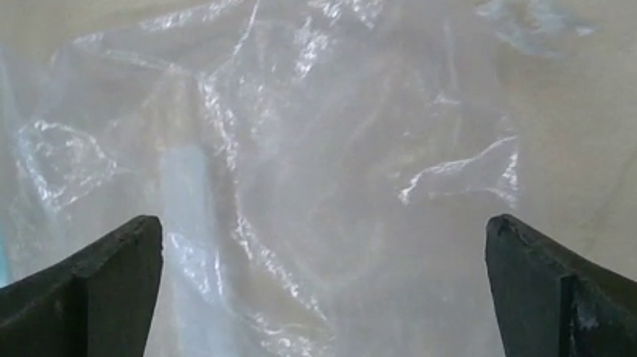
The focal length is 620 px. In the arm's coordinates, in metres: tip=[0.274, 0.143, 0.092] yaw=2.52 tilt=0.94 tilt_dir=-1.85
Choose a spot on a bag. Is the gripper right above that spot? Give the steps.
Bag: pixel (318, 173)
Spot straight below the gripper: (420, 202)
Error right in the picture ≈ -0.040 m
Error up in the picture ≈ 0.009 m
Picture right, in the arm's axes = (cos(yaw), sin(yaw)) = (cos(2.52), sin(2.52)) = (-0.813, 0.582)
Picture up, in the arm's axes = (-sin(yaw), cos(yaw)) = (-0.582, -0.813)
Move = error right * picture right + error up * picture up = -0.040 * (-0.813, 0.582) + 0.009 * (-0.582, -0.813) = (0.027, -0.031) m
New position = tip + move = (0.274, 0.143) + (0.027, -0.031) = (0.301, 0.112) m
Length of the move = sqrt(0.027^2 + (-0.031)^2) = 0.041 m
Lined up (within 0.02 m)? 0.041 >= 0.02, so no
